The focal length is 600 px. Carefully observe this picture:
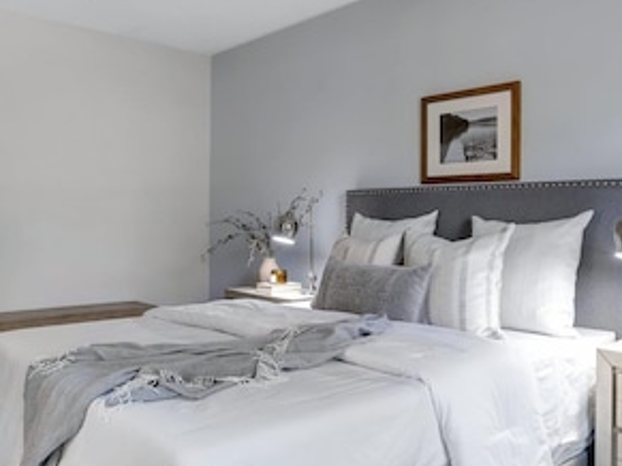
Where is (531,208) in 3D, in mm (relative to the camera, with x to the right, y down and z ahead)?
(1125, -128, 3064)

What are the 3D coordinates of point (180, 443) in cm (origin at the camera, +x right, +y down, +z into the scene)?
(-29, 46, 135)

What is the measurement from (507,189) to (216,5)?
2377mm

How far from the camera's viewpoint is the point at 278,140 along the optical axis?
4.75m

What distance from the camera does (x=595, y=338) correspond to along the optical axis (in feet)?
8.75

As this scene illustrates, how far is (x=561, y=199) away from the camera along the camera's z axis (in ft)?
9.69

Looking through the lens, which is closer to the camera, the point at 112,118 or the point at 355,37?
the point at 355,37

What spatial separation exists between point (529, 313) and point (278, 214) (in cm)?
246

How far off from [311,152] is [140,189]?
5.12 feet

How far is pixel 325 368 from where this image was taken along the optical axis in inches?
78.5

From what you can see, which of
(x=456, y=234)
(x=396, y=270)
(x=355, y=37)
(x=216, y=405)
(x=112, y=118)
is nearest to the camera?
(x=216, y=405)

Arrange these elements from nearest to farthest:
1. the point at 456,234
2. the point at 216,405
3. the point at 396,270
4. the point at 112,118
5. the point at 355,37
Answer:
the point at 216,405 < the point at 396,270 < the point at 456,234 < the point at 355,37 < the point at 112,118

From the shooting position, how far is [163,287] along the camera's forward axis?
523 centimetres

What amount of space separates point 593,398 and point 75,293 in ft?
12.2

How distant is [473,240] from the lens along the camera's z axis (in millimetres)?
2877

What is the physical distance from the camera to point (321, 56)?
4.38 meters

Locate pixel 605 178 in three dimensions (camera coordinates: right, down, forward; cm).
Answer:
(140, -26, 284)

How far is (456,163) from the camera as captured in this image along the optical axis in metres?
3.50

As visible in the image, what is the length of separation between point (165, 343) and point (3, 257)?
2.68m

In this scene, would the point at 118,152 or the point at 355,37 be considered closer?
the point at 355,37

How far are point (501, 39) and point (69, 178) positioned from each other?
3.28 meters

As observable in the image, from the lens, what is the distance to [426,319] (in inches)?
109
